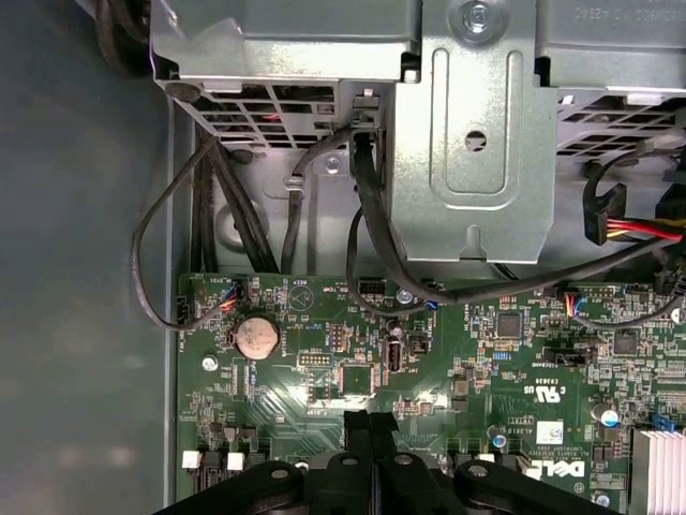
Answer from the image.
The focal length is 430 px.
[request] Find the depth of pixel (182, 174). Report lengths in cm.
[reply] 18.3 cm.
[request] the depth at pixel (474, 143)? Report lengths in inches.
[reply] 4.9 in.
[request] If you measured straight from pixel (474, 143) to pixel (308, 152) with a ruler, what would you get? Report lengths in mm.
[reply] 100 mm.
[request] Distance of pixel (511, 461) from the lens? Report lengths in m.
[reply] 0.203 m.
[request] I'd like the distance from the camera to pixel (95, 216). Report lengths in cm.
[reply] 14.2 cm.
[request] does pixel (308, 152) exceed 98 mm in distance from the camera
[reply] Yes.
